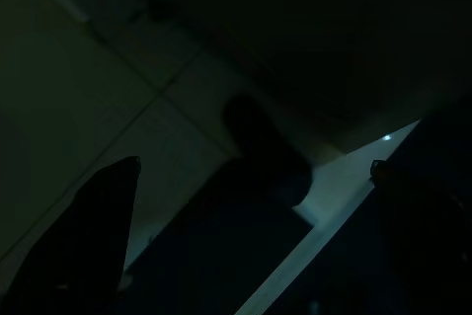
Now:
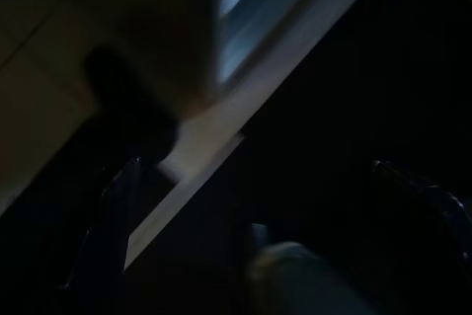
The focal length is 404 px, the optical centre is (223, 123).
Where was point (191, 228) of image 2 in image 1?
[329, 273]
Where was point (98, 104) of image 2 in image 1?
[237, 149]
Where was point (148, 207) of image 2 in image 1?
[287, 251]
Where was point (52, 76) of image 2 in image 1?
[193, 122]
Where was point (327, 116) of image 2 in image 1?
[457, 165]
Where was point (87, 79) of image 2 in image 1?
[226, 126]
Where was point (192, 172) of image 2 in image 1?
[328, 217]
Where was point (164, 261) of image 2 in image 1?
[304, 304]
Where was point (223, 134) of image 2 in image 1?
[357, 181]
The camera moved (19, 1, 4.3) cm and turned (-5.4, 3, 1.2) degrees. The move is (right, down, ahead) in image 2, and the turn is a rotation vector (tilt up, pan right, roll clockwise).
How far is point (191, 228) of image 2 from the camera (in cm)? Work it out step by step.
Same point in image 1: (329, 273)
Lens distortion: small
With the camera's turn undone = (329, 273) rotated by (5.4, -3, -1.2) degrees = (307, 228)
Parallax in x = 307 - 191 = 116 px
Pixels from centre = 307 - 223 = 84 px
Depth = (focal length · move right - pixels from centre · move ahead) / parallax = (404 · 19 - 84 · 4.3) / 116 = (7676 - 361.2) / 116 = 7314.8 / 116 = 63.1 cm
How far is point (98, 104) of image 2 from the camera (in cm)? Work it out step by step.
Same point in image 1: (237, 149)
Lens distortion: small
With the camera's turn undone = (237, 149) rotated by (5.4, -3, -1.2) degrees = (216, 111)
Parallax in x = 216 - 98 = 118 px
Pixels from centre = 216 - 223 = -7 px
Depth = (focal length · move right - pixels from centre · move ahead) / parallax = (404 · 19 - (-7) · 4.3) / 118 = (7676 - (-30.1)) / 118 = 7706.1 / 118 = 65.3 cm
